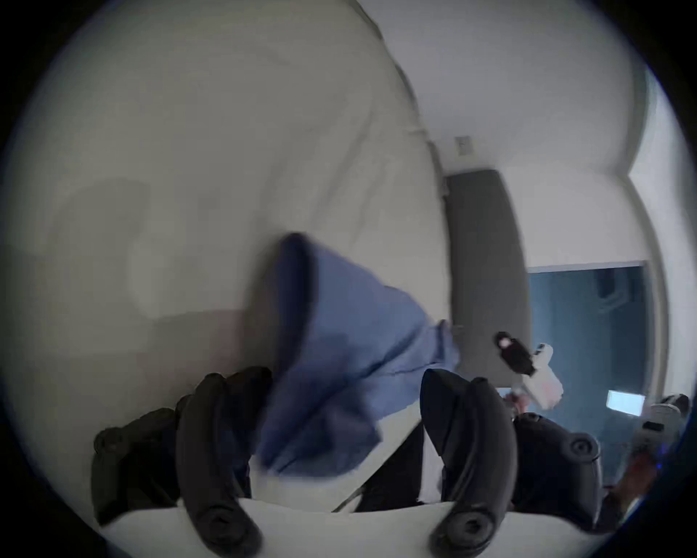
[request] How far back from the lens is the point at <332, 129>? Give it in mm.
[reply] about 169 millimeters
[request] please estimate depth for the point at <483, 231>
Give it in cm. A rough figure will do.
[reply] about 109 centimeters
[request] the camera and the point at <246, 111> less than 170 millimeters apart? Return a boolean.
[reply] true
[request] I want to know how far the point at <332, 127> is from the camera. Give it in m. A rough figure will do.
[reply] about 0.17 meters
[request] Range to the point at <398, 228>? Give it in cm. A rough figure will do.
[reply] about 33 centimeters
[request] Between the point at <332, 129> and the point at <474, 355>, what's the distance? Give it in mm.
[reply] about 1140 millimeters
